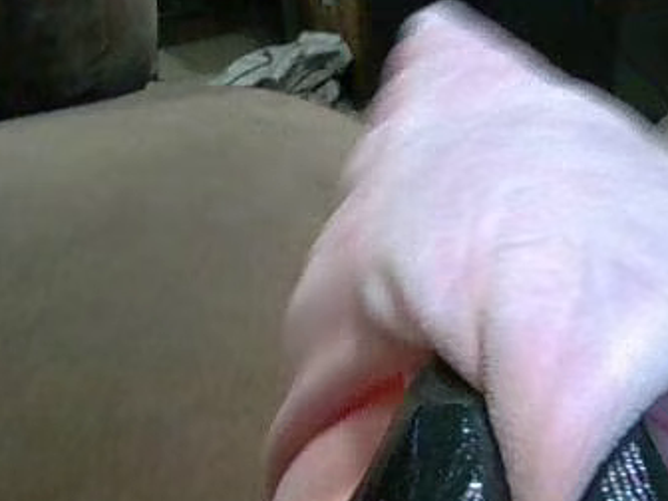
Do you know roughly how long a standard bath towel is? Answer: About 1.4 metres
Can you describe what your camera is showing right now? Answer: A pale pink piece of cloth is bunched up around my dark gripper fingers on the right. A wide, smooth brownish surface fills the left side. Behind it, the background is dark, with a crumpled greyish-white item near the top.
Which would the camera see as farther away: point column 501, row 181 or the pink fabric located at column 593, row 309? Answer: Point column 501, row 181
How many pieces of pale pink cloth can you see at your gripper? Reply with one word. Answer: One
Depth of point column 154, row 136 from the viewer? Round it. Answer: Approx. 51cm
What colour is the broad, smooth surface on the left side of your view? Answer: It is a brownish tan.
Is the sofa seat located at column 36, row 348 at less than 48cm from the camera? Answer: Yes
